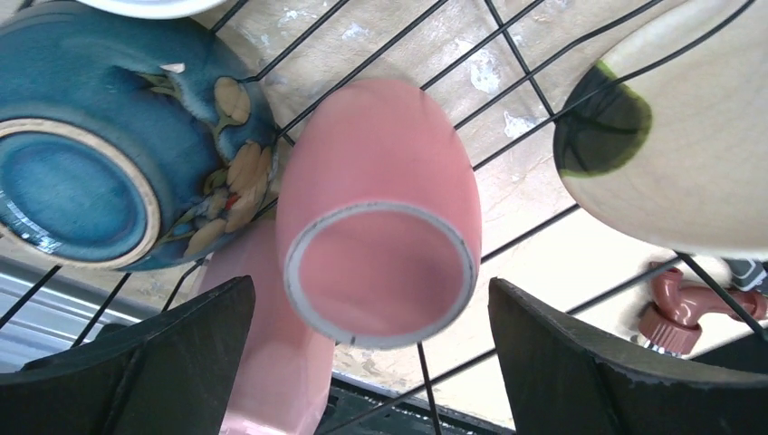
Is my hand over to the right of the brown tap fitting? Answer in JSON.
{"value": false}

Is the pink mug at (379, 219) beyond a 2 cm straight-line reach from the fingertips of the gripper? Answer in JSON.
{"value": true}

Would a 5 cm advance along the gripper axis move the fingertips beyond the level of the brown tap fitting? Answer in JSON.
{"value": false}

